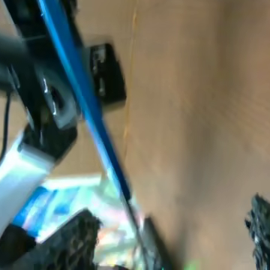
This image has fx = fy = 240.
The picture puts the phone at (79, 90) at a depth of 0.144 meters.
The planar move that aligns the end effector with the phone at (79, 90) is 0.050 meters left and 0.035 meters up.
